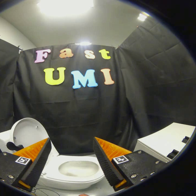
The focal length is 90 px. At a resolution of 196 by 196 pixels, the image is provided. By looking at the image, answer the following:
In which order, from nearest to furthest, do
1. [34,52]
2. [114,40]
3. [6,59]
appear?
[6,59] < [34,52] < [114,40]

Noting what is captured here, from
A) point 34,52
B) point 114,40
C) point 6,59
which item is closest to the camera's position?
point 6,59

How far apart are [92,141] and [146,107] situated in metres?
0.875

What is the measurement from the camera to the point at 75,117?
43.74 inches

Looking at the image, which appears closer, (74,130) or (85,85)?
(74,130)

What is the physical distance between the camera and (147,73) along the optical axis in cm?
96.6

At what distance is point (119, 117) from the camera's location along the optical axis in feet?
4.394

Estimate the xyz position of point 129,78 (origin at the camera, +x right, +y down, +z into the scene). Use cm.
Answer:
(50.4, -34.3, 128.0)

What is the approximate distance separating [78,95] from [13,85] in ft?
3.217

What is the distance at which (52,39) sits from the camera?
219.9 centimetres

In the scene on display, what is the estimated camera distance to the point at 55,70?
1208 mm

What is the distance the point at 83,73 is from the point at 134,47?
3.176 ft

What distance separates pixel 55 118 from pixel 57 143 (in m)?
0.400

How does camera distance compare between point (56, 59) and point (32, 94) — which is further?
point (56, 59)

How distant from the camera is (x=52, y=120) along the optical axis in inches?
39.27

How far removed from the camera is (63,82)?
1188 millimetres

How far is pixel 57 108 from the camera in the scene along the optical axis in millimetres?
1063

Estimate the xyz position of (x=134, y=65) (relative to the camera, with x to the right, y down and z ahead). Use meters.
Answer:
(0.575, -0.532, 1.165)

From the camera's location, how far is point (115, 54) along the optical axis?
159.3cm

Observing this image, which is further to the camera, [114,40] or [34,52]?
[114,40]

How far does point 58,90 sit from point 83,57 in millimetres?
828

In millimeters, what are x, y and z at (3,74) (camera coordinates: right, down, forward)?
(-1195, -394, 634)

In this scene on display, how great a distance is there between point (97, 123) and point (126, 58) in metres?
1.273
